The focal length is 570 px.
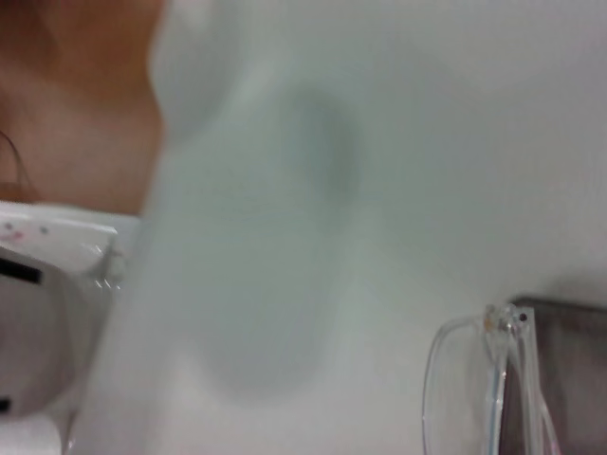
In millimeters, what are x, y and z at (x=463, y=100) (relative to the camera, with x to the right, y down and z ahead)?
(89, -75, 335)

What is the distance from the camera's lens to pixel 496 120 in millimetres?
332

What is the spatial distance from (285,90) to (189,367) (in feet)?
0.548

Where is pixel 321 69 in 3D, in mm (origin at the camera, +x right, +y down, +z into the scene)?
(7, -95, 342)

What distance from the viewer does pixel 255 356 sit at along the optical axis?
1.009ft

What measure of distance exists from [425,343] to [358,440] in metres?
0.061

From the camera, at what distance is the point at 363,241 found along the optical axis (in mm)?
319

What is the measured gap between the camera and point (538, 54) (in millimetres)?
340

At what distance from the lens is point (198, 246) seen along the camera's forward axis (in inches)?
12.66

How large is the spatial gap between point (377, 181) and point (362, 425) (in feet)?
0.433

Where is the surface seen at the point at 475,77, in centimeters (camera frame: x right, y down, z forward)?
(9.7, -8.9, 33.9)

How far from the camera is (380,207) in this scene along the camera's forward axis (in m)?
0.323

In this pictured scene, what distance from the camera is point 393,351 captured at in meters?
0.305

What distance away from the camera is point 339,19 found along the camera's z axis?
349 mm

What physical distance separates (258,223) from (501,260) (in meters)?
0.135

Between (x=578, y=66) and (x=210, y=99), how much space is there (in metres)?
0.216

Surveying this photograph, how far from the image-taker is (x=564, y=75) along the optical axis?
0.336 metres

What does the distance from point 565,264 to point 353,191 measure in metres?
0.121
